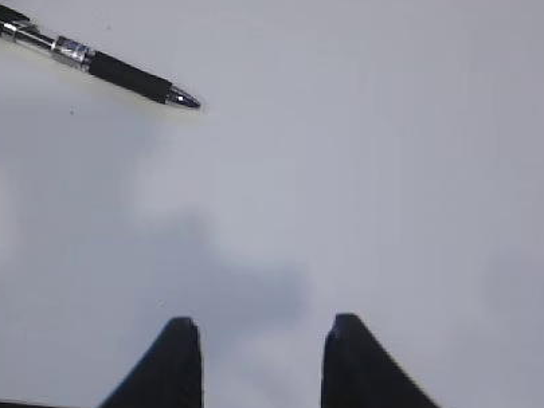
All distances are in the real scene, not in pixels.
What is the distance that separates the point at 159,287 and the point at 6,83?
119 millimetres

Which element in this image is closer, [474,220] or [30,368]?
[30,368]

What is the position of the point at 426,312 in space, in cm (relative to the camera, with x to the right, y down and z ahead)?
(7.4, 5.2, 31.8)

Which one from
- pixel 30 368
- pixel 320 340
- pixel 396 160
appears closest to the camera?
pixel 30 368

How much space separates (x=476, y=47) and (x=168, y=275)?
20.3 centimetres

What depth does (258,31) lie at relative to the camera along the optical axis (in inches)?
13.20

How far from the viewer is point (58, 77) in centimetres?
31.2

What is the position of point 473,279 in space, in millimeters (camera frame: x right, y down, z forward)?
(99, 37, 325)

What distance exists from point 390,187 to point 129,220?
12.8cm

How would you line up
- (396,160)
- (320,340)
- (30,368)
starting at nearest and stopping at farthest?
(30,368) → (320,340) → (396,160)

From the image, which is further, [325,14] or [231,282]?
[325,14]

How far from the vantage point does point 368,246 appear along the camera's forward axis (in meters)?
0.320

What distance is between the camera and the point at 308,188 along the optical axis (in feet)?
1.053

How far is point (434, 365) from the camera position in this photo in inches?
12.30

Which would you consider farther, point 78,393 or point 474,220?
point 474,220

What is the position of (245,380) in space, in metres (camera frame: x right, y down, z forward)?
(-0.012, 0.079, 0.296)

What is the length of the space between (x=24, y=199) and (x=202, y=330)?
3.92 inches

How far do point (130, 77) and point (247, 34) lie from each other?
0.065 m

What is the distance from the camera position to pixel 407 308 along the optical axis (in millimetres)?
316

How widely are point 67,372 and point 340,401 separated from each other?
8.33 inches

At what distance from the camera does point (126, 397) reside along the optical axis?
0.290ft

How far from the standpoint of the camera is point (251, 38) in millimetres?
334

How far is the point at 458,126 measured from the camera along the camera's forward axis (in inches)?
13.49
